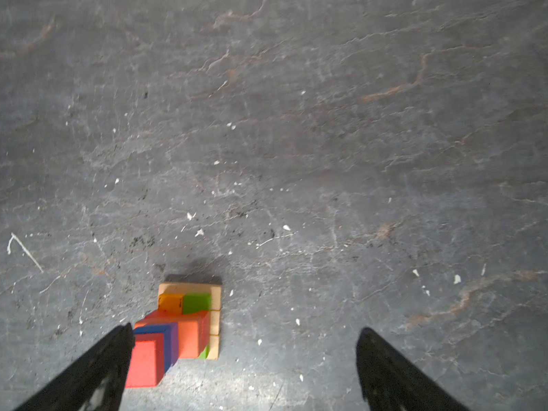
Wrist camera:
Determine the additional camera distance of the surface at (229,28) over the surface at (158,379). Approx. 0.179 m
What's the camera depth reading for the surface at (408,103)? Approx. 0.337 m
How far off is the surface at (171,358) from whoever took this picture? Approx. 0.181 m
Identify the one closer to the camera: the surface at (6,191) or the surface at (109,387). The surface at (109,387)
